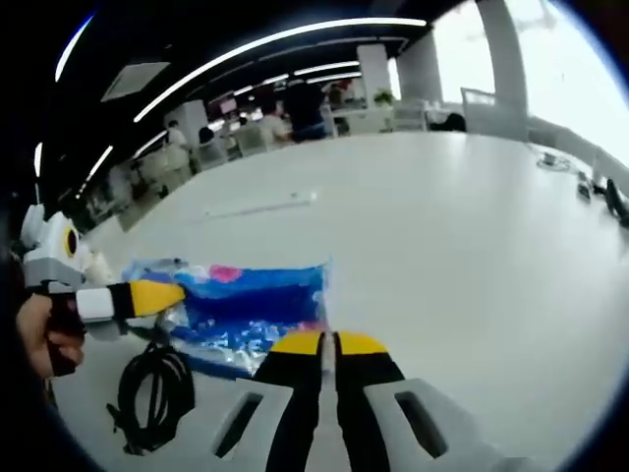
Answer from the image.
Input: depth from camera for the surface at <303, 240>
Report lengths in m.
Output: 0.25m.
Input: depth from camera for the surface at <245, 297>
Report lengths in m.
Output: 0.14m.
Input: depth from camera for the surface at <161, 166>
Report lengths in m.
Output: 3.58m.
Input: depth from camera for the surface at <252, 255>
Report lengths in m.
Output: 0.24m.
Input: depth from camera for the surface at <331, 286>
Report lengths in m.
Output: 0.18m.
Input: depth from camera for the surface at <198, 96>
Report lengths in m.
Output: 3.78m.
